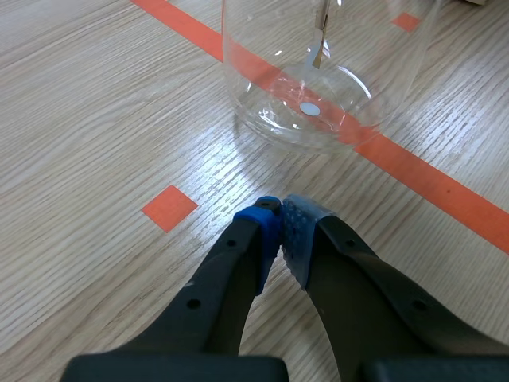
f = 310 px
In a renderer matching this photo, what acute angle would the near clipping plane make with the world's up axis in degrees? 58 degrees.
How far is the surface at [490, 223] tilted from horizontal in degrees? 0 degrees.
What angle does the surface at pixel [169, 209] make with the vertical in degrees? 90 degrees.
